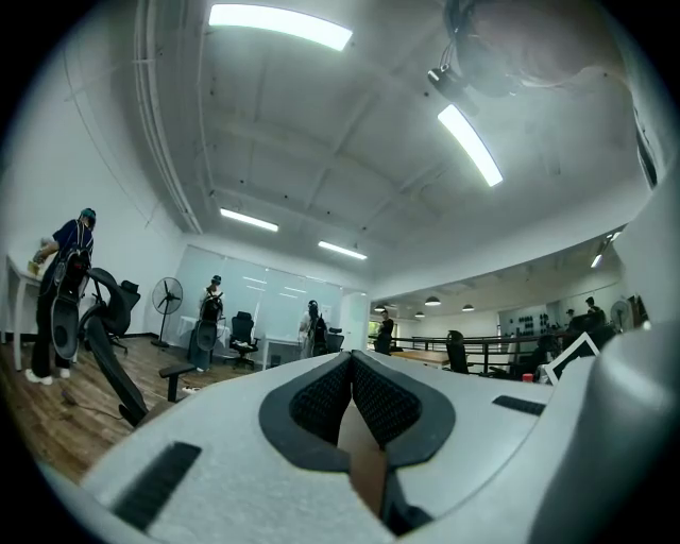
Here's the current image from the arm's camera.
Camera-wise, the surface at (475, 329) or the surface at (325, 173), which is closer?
Closer: the surface at (325, 173)
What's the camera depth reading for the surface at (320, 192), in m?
Depth: 3.19 m.
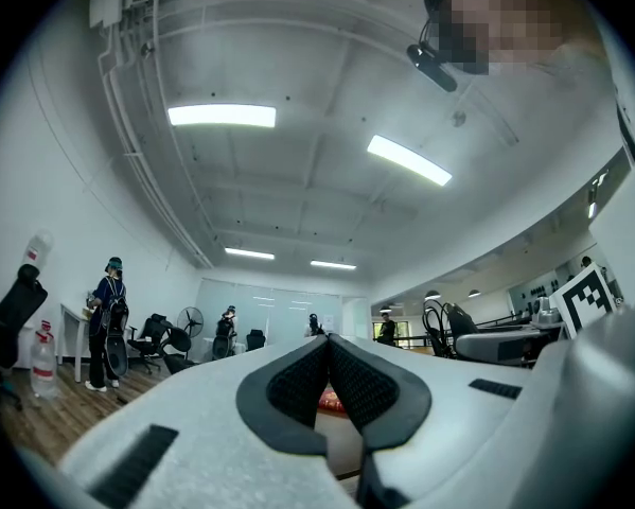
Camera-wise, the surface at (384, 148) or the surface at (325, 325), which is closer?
Closer: the surface at (384, 148)
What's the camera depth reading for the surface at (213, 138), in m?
Depth: 2.06 m.
